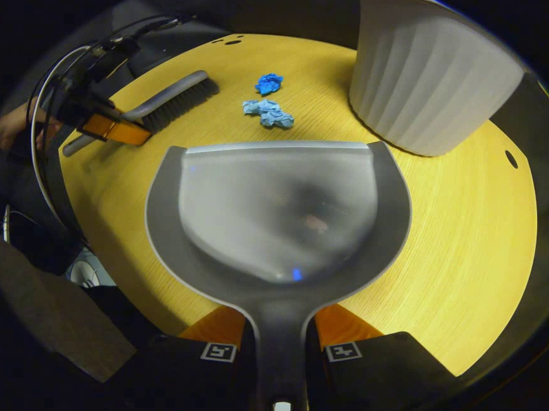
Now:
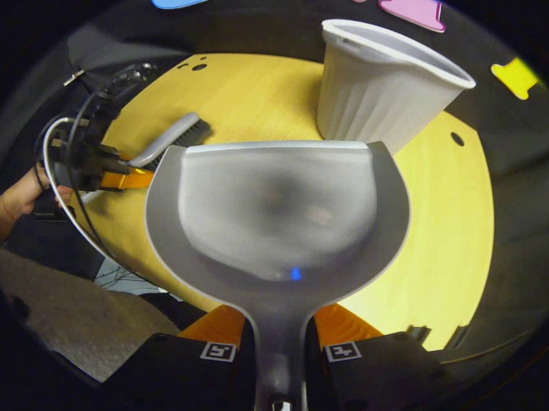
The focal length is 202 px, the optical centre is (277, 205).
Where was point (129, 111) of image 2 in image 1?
[150, 74]
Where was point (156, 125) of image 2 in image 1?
[166, 83]
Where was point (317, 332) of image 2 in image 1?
on the gripper
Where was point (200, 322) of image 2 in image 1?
on the gripper
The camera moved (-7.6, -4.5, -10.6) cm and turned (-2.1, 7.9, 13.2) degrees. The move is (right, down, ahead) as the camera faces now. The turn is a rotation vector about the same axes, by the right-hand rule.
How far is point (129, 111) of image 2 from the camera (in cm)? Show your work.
In image 1: (150, 74)
Lens distortion: too large to triangulate
Estimated depth ≈ 45.5 cm
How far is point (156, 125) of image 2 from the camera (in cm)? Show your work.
In image 1: (166, 83)
Lens distortion: too large to triangulate
Estimated depth ≈ 41.9 cm
